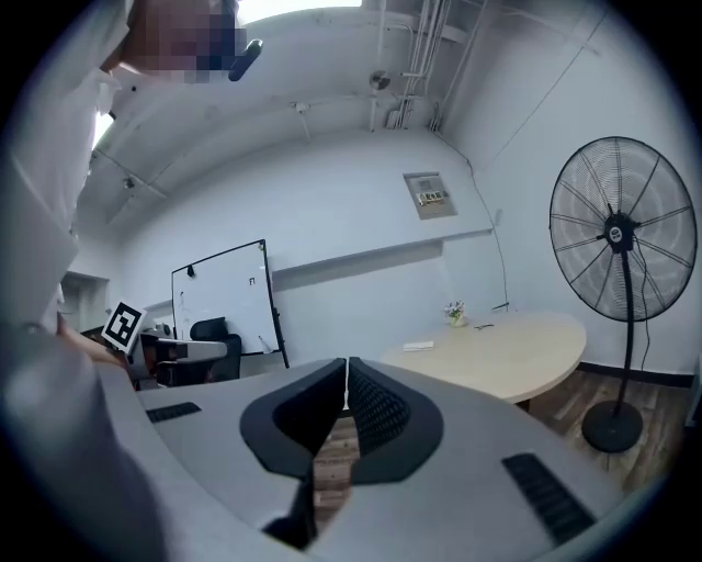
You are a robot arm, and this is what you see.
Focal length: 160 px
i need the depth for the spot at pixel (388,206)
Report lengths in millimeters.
Approximately 1459 millimeters

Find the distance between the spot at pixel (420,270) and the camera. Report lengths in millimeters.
Approximately 1509 millimeters

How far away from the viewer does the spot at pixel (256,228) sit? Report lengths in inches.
Approximately 56.4 inches

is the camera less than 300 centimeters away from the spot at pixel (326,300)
Yes

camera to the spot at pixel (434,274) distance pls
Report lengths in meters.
Approximately 1.499 meters

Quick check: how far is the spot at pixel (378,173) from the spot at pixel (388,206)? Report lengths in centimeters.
Approximately 41.6 centimeters

